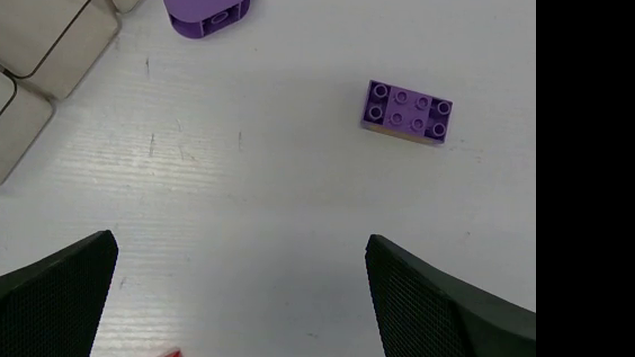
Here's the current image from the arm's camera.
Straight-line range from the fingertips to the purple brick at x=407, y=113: 210 mm.
